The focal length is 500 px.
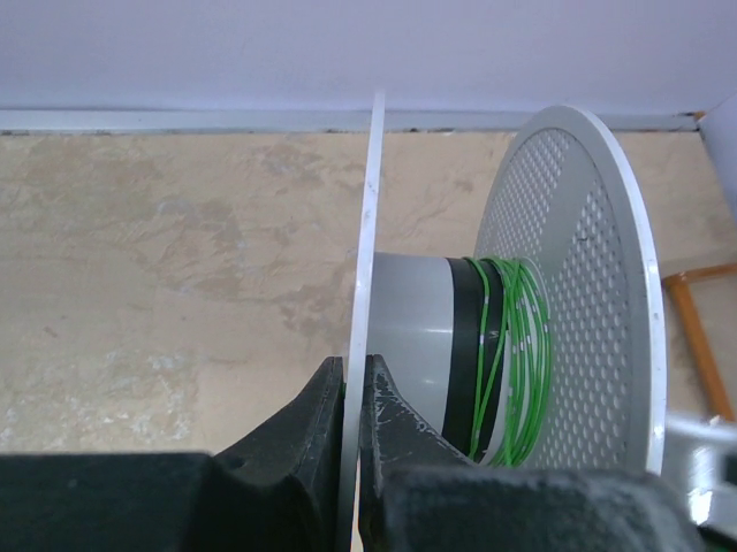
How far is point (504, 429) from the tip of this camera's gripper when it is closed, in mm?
57

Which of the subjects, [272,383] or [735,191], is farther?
[735,191]

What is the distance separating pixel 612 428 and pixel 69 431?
0.42m

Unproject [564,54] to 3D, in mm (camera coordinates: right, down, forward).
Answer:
(221, -249, 549)

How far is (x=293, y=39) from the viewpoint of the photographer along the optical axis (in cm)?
46.4

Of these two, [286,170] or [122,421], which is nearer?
[122,421]

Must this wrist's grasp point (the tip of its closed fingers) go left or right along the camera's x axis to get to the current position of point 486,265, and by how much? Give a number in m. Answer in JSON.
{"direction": "right", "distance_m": 0.045}

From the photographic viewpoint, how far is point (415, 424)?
92 mm

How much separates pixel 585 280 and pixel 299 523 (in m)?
0.12

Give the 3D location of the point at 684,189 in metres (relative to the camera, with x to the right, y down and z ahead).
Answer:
(0.434, -0.119, 0.662)

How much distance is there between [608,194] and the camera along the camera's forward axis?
0.425 feet

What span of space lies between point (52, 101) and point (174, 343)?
0.879 ft

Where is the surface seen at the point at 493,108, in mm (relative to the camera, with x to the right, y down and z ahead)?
(157, -210, 617)

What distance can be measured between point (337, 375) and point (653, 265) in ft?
0.26

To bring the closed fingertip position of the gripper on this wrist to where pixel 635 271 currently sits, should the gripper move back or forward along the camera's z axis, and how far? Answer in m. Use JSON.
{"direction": "back", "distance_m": 0.034}

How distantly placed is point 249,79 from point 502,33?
0.26 metres

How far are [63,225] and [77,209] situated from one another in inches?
0.74

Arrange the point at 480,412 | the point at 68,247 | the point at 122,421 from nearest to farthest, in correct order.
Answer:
1. the point at 480,412
2. the point at 122,421
3. the point at 68,247

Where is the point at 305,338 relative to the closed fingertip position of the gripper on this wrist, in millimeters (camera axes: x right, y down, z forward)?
(-56, 33, 322)

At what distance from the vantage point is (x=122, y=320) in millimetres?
435

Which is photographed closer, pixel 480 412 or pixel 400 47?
pixel 480 412

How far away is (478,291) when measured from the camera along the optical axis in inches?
6.51

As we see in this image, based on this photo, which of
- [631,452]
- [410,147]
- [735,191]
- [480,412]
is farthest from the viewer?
[735,191]

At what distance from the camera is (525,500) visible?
0.03 m

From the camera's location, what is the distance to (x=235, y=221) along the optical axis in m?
0.49

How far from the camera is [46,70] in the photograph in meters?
0.45

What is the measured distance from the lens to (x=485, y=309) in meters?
0.16
